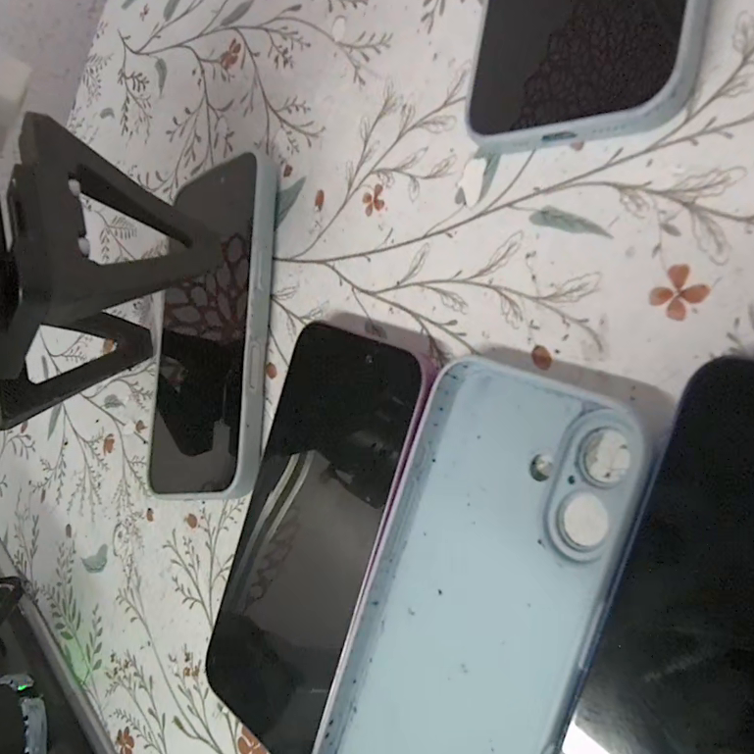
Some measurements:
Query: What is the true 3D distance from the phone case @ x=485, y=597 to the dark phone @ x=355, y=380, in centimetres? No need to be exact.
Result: ~9 centimetres.
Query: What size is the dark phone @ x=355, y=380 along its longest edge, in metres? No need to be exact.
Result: ~0.15 metres.
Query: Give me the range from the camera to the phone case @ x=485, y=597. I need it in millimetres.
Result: ~199 millimetres.
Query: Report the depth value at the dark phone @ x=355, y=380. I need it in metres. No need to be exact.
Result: ~0.24 metres.
